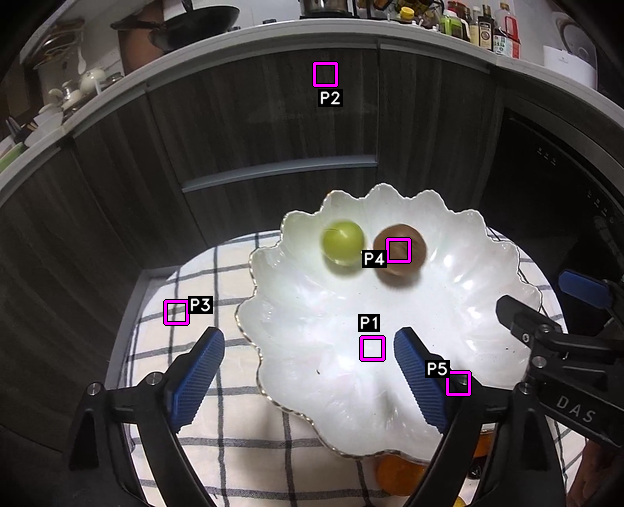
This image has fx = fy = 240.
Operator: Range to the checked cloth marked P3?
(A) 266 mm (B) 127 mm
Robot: A
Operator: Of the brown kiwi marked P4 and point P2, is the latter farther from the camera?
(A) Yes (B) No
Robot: A
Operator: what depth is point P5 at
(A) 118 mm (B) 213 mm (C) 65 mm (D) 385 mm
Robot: C
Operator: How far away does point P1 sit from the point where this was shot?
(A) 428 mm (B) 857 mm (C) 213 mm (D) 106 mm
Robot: C
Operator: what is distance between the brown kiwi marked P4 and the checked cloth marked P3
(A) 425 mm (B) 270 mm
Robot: B
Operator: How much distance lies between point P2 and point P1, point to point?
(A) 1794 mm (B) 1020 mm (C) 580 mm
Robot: C
